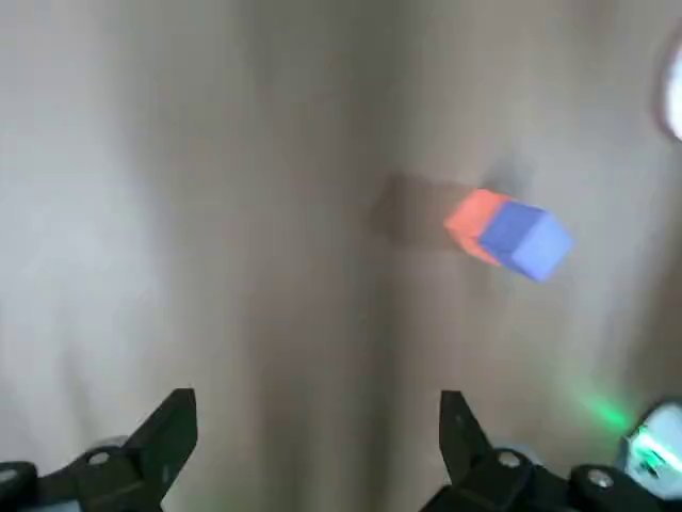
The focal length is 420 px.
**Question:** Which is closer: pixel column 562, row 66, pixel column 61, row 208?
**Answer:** Pixel column 61, row 208.

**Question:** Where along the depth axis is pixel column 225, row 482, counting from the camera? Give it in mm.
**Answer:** 528 mm.

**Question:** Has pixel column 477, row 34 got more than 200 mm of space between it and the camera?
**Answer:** Yes.

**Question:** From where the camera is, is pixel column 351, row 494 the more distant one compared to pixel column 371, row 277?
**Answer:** Yes.

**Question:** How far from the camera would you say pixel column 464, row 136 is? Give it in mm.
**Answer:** 487 mm.

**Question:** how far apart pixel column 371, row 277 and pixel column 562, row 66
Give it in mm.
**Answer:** 350 mm.

